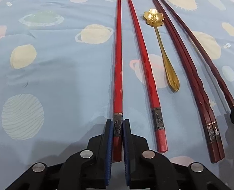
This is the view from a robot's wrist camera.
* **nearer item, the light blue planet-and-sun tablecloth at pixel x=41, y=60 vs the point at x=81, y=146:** The point at x=81, y=146.
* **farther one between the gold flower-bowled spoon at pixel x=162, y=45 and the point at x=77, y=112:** The gold flower-bowled spoon at pixel x=162, y=45.
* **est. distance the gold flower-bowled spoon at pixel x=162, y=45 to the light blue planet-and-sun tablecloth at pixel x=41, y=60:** 6 in.
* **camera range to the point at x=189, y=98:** 6 in.
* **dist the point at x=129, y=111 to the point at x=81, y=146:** 2 in.
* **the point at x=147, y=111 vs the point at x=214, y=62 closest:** The point at x=147, y=111.
